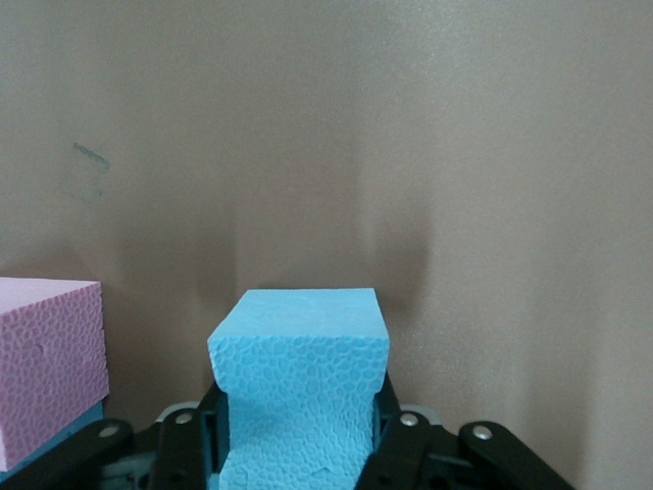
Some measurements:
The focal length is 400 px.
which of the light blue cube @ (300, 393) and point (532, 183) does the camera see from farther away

The more distant is point (532, 183).

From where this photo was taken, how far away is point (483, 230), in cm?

Looks like 18cm.

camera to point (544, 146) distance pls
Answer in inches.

Looks like 7in.

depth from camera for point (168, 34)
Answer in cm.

It's roughly 18cm from the lens.

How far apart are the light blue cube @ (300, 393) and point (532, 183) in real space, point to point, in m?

0.13m or so.

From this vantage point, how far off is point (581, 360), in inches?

I'd estimate 7in.

